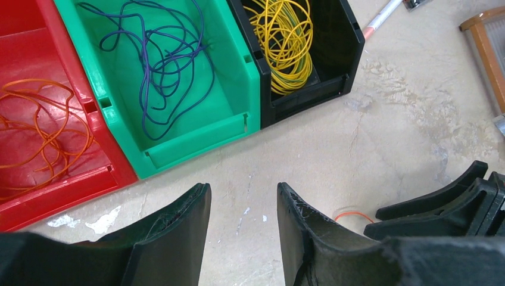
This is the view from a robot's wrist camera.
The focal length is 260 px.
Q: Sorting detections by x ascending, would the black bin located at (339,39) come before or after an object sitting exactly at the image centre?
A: After.
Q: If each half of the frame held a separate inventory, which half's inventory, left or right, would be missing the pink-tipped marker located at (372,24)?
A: Left.
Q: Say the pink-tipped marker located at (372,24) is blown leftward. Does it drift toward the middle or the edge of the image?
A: The middle.
